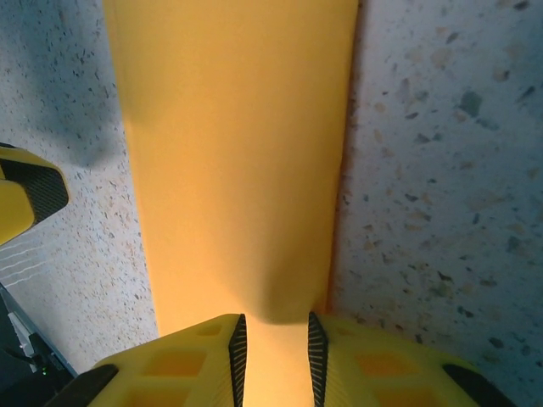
Estimate the camera's range to the point at x=98, y=282.
a) 5.1 centimetres b) 22.1 centimetres c) 46.1 centimetres d) 10.6 centimetres
b
Which is the closer of the two, the point at x=99, y=55 or the point at x=14, y=241?
a) the point at x=99, y=55 b) the point at x=14, y=241
a
So which is further, the point at x=298, y=363 or the point at x=450, y=222?
a) the point at x=450, y=222 b) the point at x=298, y=363
b
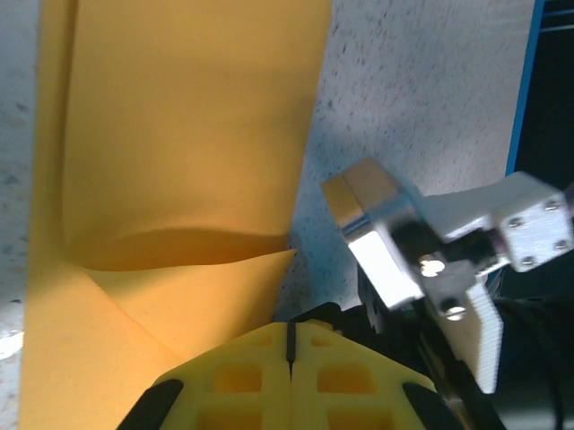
Estimate the camera's range to the point at x=263, y=278.
a) 15.8 centimetres b) 132.9 centimetres c) 65.4 centimetres d) 32.2 centimetres
a
Which is the closer of the two, the point at x=230, y=114 or the point at x=423, y=175?
a) the point at x=230, y=114 b) the point at x=423, y=175
a
So which is further, the point at x=366, y=141 or the point at x=467, y=145?
a) the point at x=467, y=145 b) the point at x=366, y=141
a
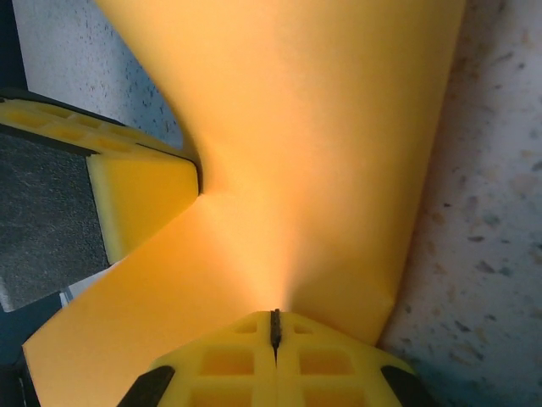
Estimate the camera's range to the point at x=275, y=142.
a) 36.2 centimetres b) 13.6 centimetres c) 22.2 centimetres d) 8.4 centimetres
d
Which is the closer of the two, the point at x=187, y=217 or the point at x=356, y=287?
a) the point at x=356, y=287 b) the point at x=187, y=217
a
So which is further, the point at x=182, y=142 or the point at x=518, y=291?
a) the point at x=182, y=142 b) the point at x=518, y=291
a
